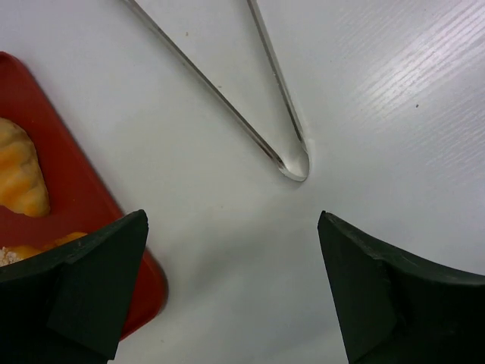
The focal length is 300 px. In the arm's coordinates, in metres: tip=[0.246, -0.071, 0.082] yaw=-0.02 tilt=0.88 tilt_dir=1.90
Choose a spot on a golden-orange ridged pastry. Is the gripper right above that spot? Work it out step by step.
Golden-orange ridged pastry: at (24, 195)
Going straight down, the gripper lands at: (275, 200)
Offset right in the image ≈ -0.243 m
Offset up in the image ≈ -0.001 m
Image right, in the arm's axes = (cos(yaw), sin(yaw)) = (cos(-0.02), sin(-0.02)) = (1.000, -0.020)
Image up, in the arm's axes = (-sin(yaw), cos(yaw)) = (0.020, 1.000)
Move = offset right × image right + offset up × image up = -0.243 × (1.000, -0.020) + (-0.001) × (0.020, 1.000) = (-0.243, 0.004) m
Goal = tip + move = (0.246, -0.071) + (-0.243, 0.004) = (0.003, -0.067) m
Distance to move = √((-0.243)² + 0.004²) = 0.243 m
Lined up (within 0.02 m)? 0.243 ≥ 0.02, so no
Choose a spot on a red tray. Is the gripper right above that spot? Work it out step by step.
Red tray: at (83, 206)
Going straight down, the gripper lands at: (275, 200)
Offset right in the image ≈ -0.191 m
Offset up in the image ≈ -0.013 m
Image right, in the arm's axes = (cos(yaw), sin(yaw)) = (cos(-0.02), sin(-0.02)) = (1.000, -0.020)
Image up, in the arm's axes = (-sin(yaw), cos(yaw)) = (0.020, 1.000)
Move = offset right × image right + offset up × image up = -0.191 × (1.000, -0.020) + (-0.013) × (0.020, 1.000) = (-0.191, -0.009) m
Goal = tip + move = (0.246, -0.071) + (-0.191, -0.009) = (0.055, -0.080) m
Distance to move = √((-0.191)² + (-0.009)²) = 0.191 m
Lined up (within 0.02 m)? 0.191 ≥ 0.02, so no
